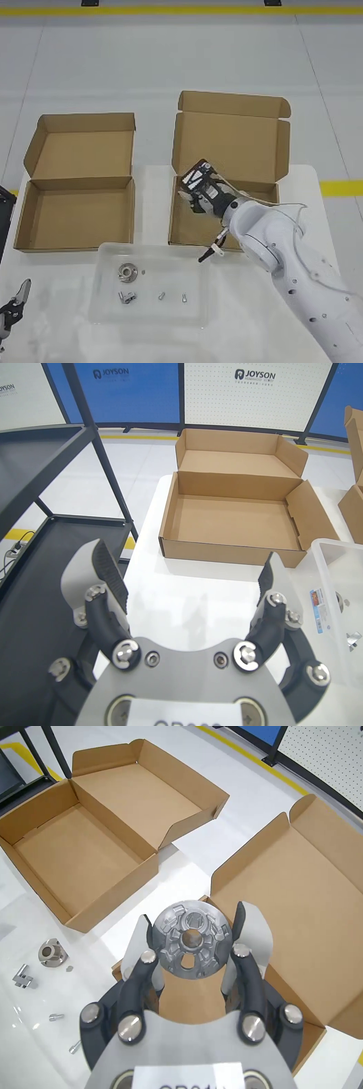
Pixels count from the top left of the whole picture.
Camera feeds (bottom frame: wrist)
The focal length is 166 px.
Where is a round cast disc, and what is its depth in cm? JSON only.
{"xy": [192, 940], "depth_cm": 11.3}
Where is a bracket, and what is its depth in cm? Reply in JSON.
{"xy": [23, 980], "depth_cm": 29.0}
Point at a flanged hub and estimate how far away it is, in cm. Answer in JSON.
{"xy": [52, 954], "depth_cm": 29.7}
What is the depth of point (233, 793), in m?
1.309
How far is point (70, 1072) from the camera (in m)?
0.265
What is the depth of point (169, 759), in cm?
42.8
